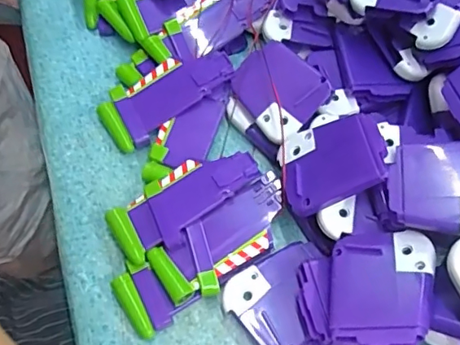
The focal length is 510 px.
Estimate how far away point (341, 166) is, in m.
0.286
